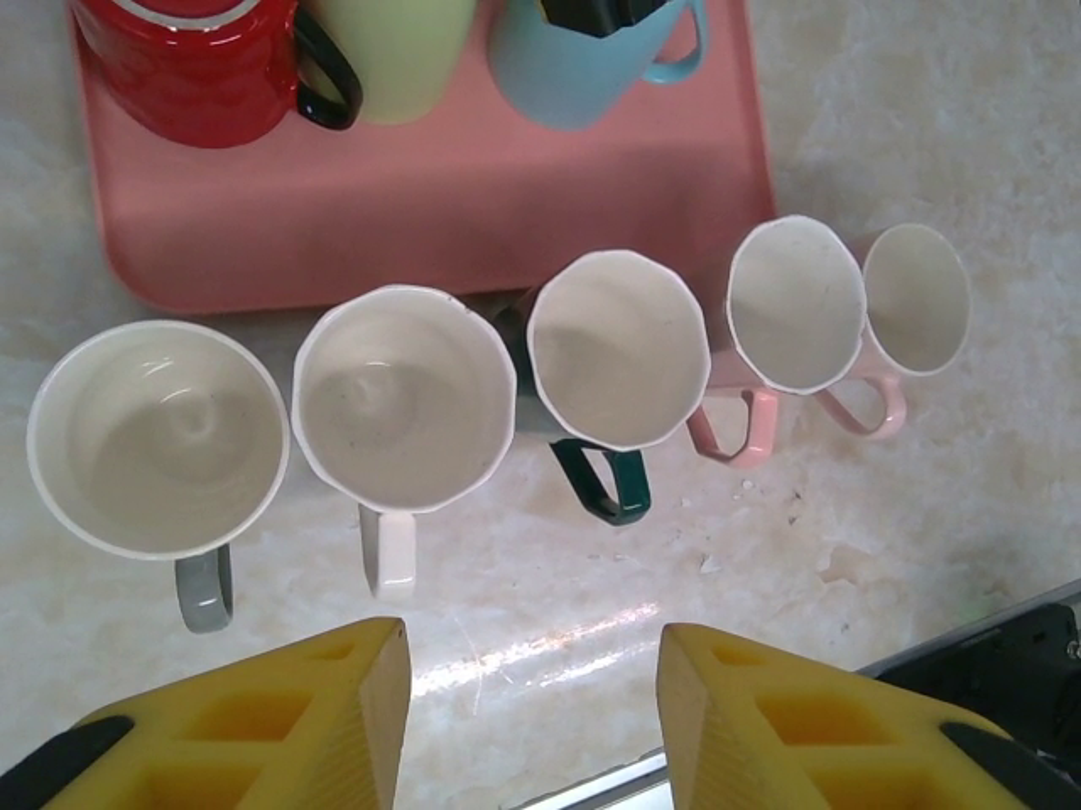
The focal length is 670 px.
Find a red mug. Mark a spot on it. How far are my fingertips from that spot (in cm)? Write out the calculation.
Where the fingertips would meet: pixel (535, 652), depth ≈ 9.4 cm
Red mug: pixel (200, 71), depth ≈ 26.1 cm
Ahead = object depth - fingertip depth = 26.1 - 9.4 = 16.7 cm
Right of the fingertips ≈ -13.2 cm
Down from the fingertips ≈ -16.9 cm
Straight-line distance = sqrt(ahead^2 + right^2 + down^2) = sqrt(16.7^2 + (-13.2)^2 + (-16.9)^2) = 27.2 cm
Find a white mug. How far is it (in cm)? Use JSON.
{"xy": [402, 378], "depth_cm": 35.1}
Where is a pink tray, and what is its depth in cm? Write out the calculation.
Location: (470, 198)
Edges: (94, 162), (764, 148)
Apparent span = sqrt((764 - 94)^2 + (162 - 148)^2) = 670 px
Physical span ≈ 38.2 cm
Distance = focal length * physical span / apparent span = 670 * 38.2 / 670 = 38.2 cm
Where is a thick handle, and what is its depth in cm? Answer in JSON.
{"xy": [629, 507], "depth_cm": 29.0}
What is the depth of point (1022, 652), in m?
0.481
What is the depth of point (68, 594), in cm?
29.8
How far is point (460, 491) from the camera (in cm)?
25.0
